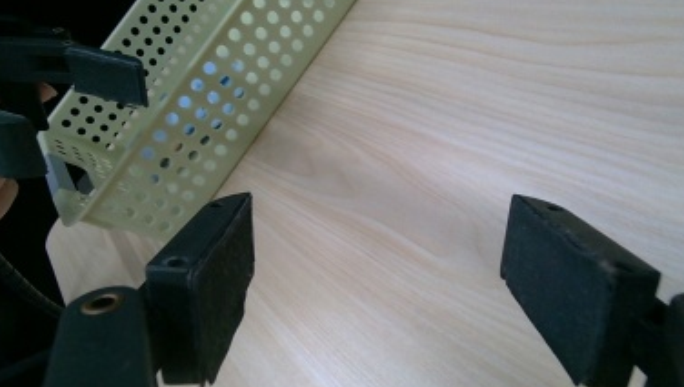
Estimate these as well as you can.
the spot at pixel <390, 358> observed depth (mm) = 197
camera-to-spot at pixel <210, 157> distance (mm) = 310
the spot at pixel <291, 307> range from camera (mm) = 242
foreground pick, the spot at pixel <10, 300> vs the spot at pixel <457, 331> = spot at pixel <457, 331>
